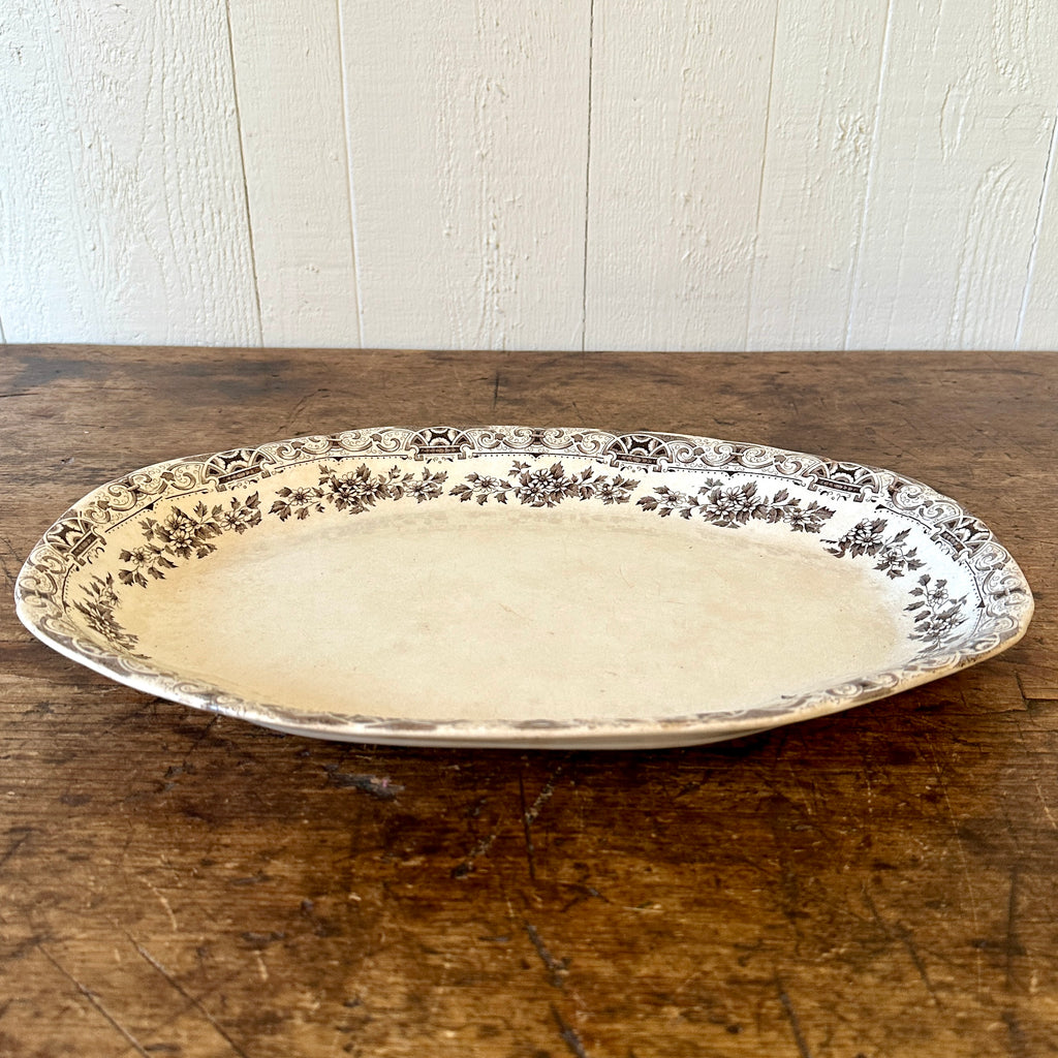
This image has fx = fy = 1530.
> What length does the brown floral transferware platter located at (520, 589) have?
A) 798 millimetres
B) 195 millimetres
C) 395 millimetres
C
